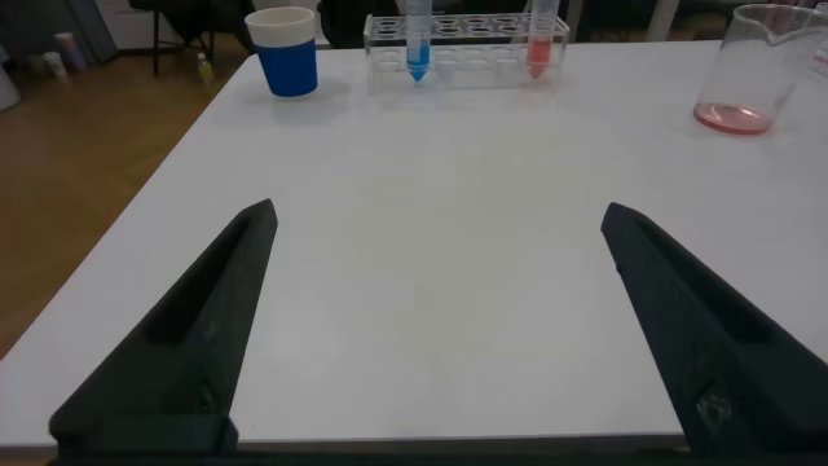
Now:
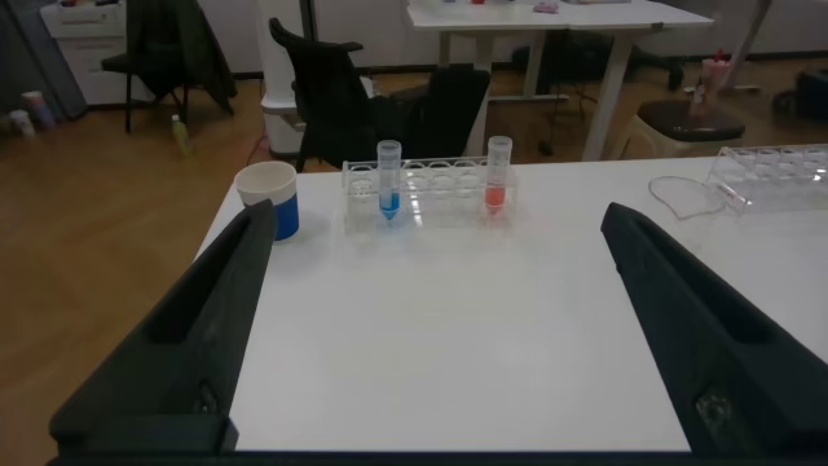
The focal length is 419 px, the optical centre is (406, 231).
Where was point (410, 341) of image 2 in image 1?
[439, 179]
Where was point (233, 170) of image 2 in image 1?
hidden
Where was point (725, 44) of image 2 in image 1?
out of view
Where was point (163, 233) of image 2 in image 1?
hidden
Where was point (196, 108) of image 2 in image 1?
[222, 53]
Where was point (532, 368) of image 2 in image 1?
[582, 205]
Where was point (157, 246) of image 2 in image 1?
hidden
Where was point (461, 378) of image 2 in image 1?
[497, 212]
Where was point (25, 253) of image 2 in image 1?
[57, 183]
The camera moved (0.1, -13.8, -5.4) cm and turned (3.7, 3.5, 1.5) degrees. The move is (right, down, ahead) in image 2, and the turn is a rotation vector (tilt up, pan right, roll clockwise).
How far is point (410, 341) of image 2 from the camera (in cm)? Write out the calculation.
In image 1: (439, 179)
Lens distortion: small
With the camera's turn undone = (439, 179) rotated by (-3.7, -3.5, -1.5) degrees = (412, 206)
Parallax in y = 206 − 341 = -135 px
Pixels from centre = 206 − 231 = -25 px
Depth = (focal length × move down − pixels from centre × move ahead) / parallax = (419 × (-13.8) − (-25) × (-5.4)) / (-135) = (-5782.2 − 135) / (-135) = -5917.2 / (-135) = 43.8 cm
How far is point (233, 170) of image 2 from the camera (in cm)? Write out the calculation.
In image 1: hidden, so can't triangulate
Depth ≈ 214.0 cm
